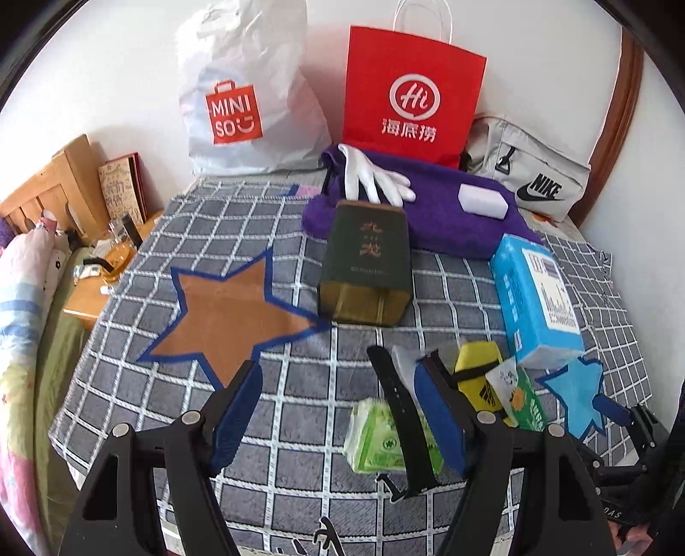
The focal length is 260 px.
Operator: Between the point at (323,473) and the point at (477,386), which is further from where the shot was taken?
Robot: Probably the point at (477,386).
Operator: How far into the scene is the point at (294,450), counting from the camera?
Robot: That's 18.2 cm.
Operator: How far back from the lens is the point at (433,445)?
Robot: The depth is 16.3 cm.
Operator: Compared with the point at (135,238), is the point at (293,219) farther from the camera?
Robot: No.
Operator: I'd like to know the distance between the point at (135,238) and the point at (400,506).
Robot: I'd say 73.2 cm.
